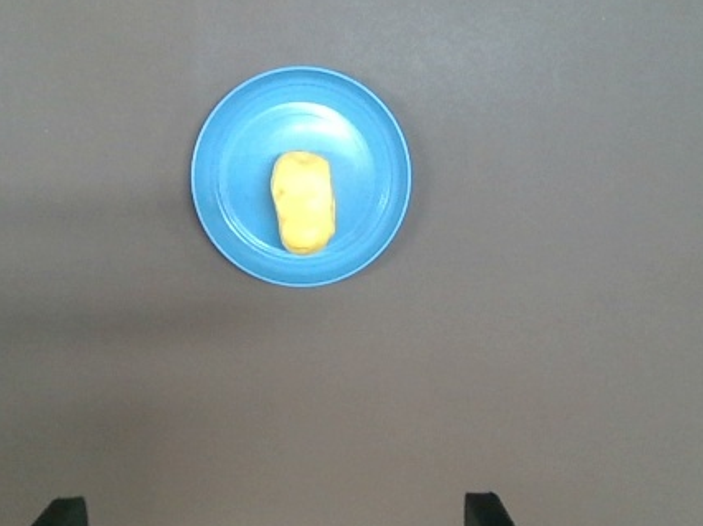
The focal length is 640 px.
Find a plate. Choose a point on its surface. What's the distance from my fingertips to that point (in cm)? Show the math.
Where the fingertips would meet: at (276, 505), depth ~ 16.4 cm
Plate: at (233, 172), depth ~ 58.6 cm
Ahead = object depth - fingertip depth = 58.6 - 16.4 = 42.2 cm
Right of the fingertips ~ -6.7 cm
Down from the fingertips ~ -15.2 cm
Total distance = sqrt(ahead**2 + right**2 + down**2) = sqrt(42.2**2 + (-6.7)**2 + (-15.2)**2) = 45.4 cm
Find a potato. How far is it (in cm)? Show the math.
Position in the image: (302, 200)
Opposite edges: (296, 152), (311, 252)
Size in the image = sqrt((311 - 296)**2 + (252 - 152)**2) = 101 px
Physical size ~ 8.7 cm
Depth = focal length * physical size / size in the image = 640 * 8.7 / 101 = 55.1 cm
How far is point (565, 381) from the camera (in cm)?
64.7
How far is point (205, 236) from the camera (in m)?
0.605
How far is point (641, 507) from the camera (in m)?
0.685
